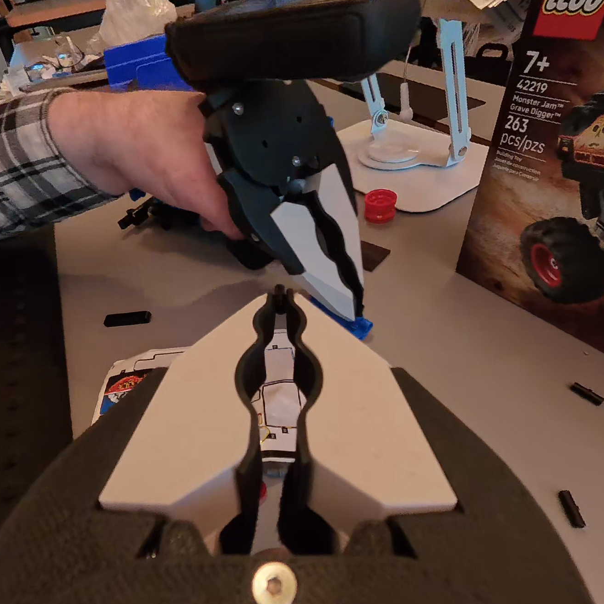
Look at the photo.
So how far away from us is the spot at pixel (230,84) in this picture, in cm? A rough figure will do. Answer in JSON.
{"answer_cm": 19}
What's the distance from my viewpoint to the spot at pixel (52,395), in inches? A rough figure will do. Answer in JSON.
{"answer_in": 9}
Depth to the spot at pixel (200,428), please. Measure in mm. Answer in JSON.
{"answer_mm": 74}
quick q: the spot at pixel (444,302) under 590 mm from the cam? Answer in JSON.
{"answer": true}
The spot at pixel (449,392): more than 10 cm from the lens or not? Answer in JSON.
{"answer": true}
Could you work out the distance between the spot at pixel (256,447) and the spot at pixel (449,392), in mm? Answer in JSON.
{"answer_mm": 194}
